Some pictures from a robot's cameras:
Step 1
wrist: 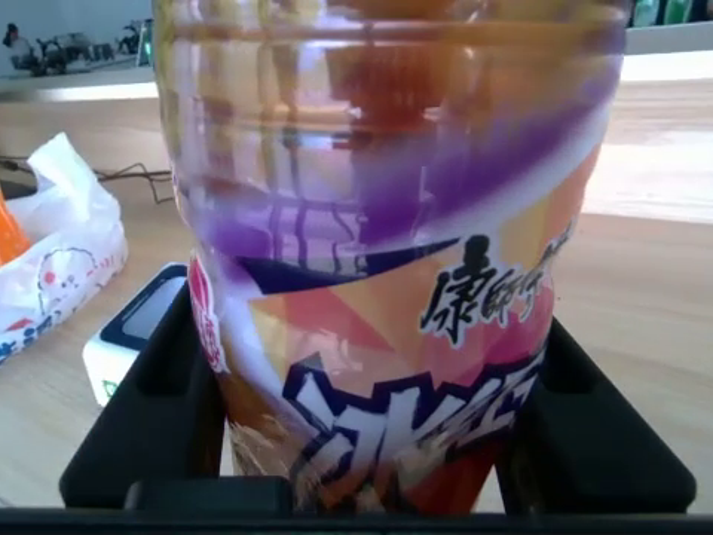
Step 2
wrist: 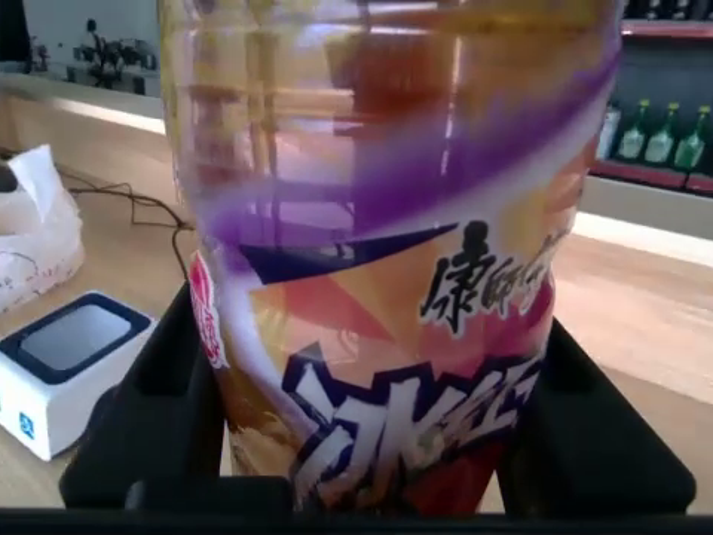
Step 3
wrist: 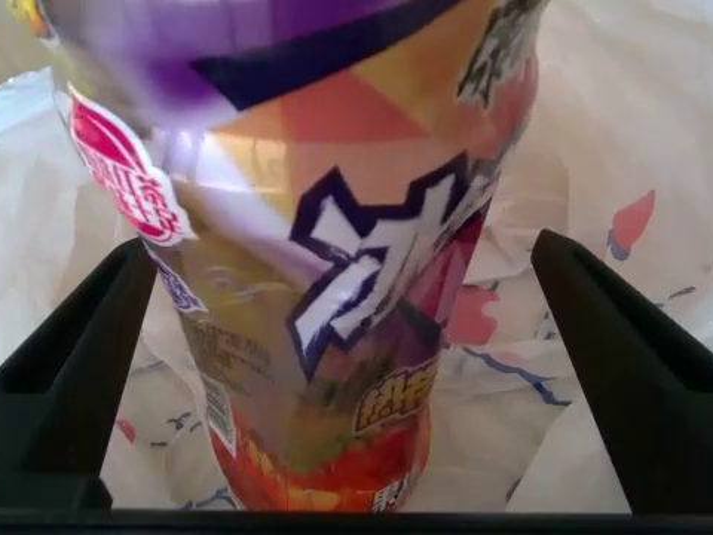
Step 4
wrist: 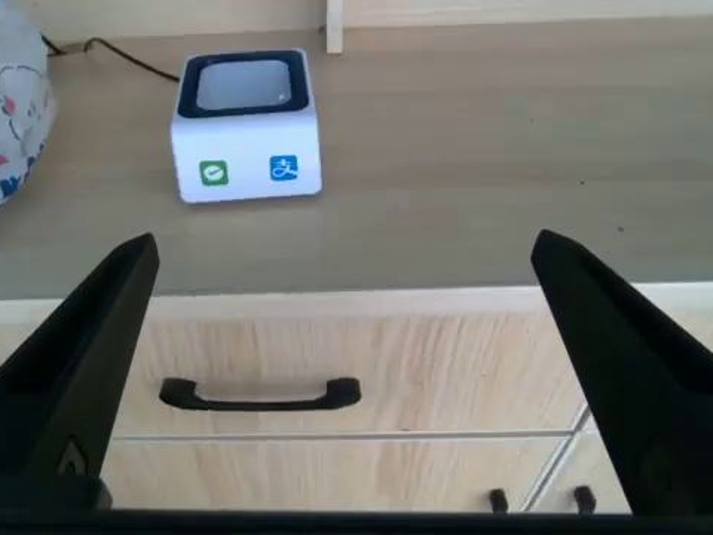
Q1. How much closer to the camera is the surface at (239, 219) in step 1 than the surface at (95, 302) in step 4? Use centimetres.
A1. 2.8

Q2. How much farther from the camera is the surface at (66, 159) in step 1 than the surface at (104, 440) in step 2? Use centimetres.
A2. 40.8

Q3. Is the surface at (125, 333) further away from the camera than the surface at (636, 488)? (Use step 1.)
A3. yes

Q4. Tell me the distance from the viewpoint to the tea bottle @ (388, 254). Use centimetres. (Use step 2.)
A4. 6.1

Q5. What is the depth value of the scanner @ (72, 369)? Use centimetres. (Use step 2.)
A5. 31.6

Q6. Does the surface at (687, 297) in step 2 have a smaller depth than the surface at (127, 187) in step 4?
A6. no

